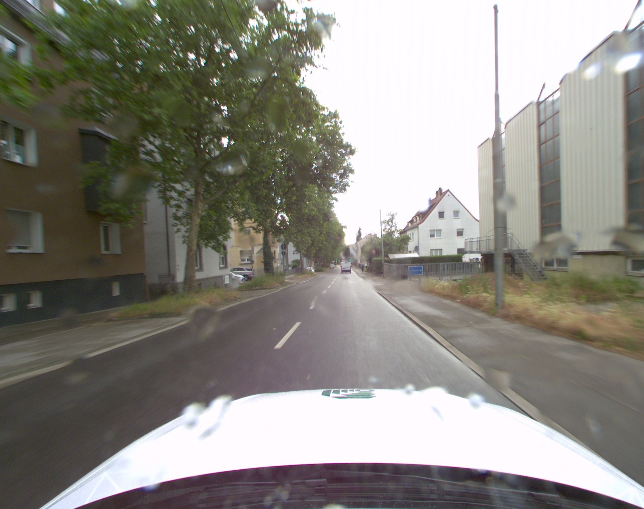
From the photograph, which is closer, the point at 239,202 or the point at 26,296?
the point at 26,296

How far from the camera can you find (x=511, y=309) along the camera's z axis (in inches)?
310

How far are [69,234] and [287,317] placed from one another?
1074cm

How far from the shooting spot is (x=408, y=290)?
17589mm

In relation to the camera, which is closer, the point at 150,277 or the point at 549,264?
the point at 549,264

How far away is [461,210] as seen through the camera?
46388 mm

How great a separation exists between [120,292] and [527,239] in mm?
23662

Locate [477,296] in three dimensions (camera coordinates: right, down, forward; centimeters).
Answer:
(505, 133, 1002)

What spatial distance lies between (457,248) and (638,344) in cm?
4447

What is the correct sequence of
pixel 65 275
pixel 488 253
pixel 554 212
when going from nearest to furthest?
pixel 65 275 → pixel 554 212 → pixel 488 253

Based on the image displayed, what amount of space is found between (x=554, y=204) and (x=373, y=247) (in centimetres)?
3650

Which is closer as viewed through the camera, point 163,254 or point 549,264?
point 549,264

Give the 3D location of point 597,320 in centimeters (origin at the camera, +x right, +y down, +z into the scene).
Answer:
(548, 130, 599)

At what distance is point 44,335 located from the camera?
9043 mm

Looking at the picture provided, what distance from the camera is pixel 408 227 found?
58.0 m

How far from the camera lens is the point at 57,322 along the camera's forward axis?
12.5 meters

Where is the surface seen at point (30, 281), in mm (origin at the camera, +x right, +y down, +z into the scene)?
(-10468, 998, 12461)

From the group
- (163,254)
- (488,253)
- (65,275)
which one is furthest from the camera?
(488,253)

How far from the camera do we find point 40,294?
42.4ft

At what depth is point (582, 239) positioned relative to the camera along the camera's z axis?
15.0 metres

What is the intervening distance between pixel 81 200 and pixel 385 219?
38.9 metres

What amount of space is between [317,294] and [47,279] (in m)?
11.5

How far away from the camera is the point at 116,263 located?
16.9 metres
